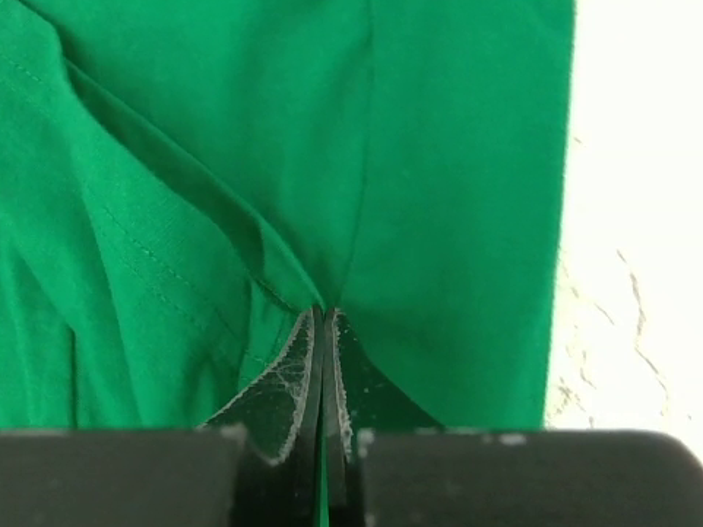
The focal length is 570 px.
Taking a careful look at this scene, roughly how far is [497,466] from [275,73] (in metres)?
0.142

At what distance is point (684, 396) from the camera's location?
0.516ft

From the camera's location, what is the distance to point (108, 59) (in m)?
0.158

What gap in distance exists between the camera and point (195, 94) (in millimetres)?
156

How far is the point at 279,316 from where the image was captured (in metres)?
0.153

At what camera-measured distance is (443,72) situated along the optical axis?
0.505 feet

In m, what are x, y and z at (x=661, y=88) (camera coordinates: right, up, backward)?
(0.088, 0.050, -0.162)

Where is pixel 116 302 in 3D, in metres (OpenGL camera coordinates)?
(-0.063, -0.011, -0.152)

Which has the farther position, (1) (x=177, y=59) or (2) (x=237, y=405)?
(1) (x=177, y=59)

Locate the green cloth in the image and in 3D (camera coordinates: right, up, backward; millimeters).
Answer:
[202,86], at (-42, 49, -156)

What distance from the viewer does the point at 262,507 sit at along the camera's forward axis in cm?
4.6

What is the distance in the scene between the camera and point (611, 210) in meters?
0.161

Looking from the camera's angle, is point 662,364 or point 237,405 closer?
point 237,405

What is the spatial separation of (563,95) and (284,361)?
0.338ft

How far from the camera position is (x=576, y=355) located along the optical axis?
0.159 metres

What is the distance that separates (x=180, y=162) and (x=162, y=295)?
37 millimetres

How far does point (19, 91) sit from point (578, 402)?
178 millimetres
